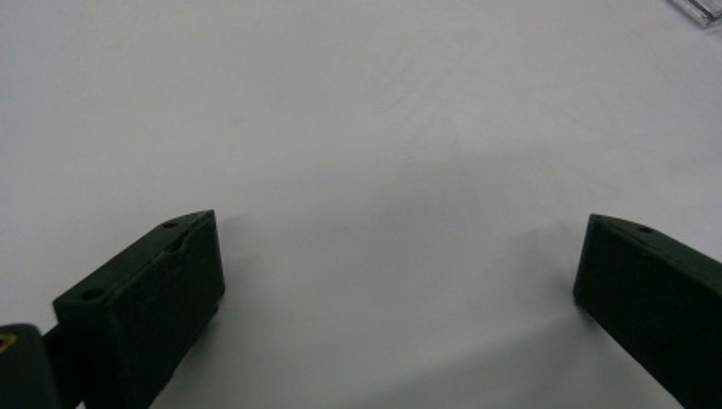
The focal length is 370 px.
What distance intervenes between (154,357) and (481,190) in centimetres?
9.7

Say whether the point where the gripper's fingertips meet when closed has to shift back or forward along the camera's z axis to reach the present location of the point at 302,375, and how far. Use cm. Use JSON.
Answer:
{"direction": "back", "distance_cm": 1.8}

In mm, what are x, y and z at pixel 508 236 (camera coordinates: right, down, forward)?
(44, 9, 111)

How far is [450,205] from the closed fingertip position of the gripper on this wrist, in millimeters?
20

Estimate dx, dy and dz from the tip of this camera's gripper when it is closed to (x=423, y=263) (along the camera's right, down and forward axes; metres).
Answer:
(0.008, 0.010, -0.006)

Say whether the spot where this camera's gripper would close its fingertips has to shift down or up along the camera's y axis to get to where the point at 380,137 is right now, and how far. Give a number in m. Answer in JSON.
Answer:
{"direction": "up", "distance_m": 0.031}

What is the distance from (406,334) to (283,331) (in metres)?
0.03

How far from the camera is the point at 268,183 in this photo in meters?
0.12

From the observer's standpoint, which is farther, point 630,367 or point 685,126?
point 685,126

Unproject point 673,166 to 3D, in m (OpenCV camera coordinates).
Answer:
(0.102, -0.013, 0.120)

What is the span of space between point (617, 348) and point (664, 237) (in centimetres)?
4.0

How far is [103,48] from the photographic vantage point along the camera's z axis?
14.8 cm

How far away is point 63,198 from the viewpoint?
11.9 cm

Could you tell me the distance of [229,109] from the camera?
0.13m

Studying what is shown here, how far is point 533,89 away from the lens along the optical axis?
0.14 m

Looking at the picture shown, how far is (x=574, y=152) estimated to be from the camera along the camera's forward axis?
123 mm

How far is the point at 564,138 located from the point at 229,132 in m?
0.12

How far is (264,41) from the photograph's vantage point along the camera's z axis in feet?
0.49

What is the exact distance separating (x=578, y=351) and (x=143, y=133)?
0.15 metres

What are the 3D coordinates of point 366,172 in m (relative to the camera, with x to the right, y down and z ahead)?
(0.002, -0.010, 0.121)

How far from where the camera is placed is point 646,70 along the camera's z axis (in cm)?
13.7

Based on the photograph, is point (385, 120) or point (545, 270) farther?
point (385, 120)

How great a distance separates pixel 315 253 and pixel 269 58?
82 millimetres

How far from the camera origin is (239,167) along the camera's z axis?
123mm
